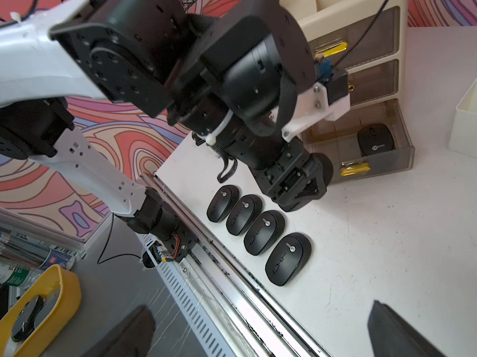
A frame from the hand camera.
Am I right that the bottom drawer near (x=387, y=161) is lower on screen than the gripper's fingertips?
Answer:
No.
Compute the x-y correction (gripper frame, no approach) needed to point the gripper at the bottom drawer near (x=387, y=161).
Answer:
Right by 216 mm, down by 62 mm.
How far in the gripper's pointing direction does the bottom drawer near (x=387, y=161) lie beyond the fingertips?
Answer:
326 mm.
